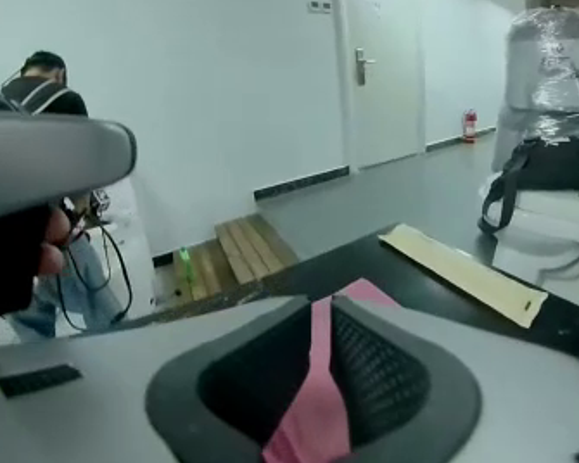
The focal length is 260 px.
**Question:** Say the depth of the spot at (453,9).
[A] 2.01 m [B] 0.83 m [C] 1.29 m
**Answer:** A

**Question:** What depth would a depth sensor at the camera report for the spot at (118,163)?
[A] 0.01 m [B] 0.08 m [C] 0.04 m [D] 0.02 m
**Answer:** B

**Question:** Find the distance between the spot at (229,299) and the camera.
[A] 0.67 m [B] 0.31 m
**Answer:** B

